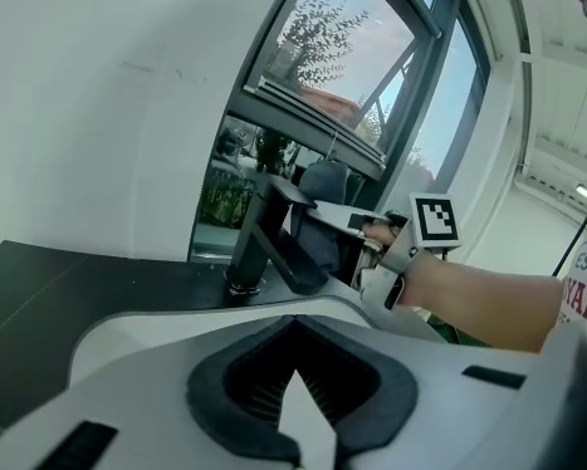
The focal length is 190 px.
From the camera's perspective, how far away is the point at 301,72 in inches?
19.82

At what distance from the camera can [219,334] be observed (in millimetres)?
81

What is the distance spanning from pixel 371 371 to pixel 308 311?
300 mm

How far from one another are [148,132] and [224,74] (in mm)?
131

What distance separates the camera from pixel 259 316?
289 mm

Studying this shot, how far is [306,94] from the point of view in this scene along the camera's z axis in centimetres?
55.2

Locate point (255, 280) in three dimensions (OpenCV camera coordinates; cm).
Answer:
(-6.1, 7.5, 30.1)

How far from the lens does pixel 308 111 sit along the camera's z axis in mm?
545

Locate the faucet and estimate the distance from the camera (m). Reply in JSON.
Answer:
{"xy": [254, 231], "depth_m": 0.247}

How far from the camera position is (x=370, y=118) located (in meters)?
0.719

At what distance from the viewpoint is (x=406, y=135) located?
76.1cm

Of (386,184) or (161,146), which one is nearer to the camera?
(161,146)

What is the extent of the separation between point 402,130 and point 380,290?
0.920 metres

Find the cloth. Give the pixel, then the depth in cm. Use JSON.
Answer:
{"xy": [323, 182], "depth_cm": 23.5}

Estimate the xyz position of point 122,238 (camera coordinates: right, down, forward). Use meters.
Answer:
(-0.273, 0.009, 0.243)

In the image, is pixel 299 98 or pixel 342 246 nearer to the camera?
pixel 342 246

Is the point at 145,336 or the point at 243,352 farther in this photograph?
the point at 145,336

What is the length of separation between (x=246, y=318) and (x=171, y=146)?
0.277m

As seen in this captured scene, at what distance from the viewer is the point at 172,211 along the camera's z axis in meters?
0.271
